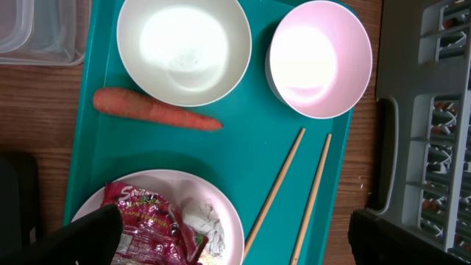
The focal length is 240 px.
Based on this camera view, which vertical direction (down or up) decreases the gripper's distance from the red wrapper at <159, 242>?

down

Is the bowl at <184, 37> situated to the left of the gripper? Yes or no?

Yes.

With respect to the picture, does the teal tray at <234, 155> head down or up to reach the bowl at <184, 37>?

up

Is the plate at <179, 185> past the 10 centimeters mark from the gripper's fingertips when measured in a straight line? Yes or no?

Yes.

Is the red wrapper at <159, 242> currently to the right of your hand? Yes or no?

No.

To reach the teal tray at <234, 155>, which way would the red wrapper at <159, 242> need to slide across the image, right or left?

right

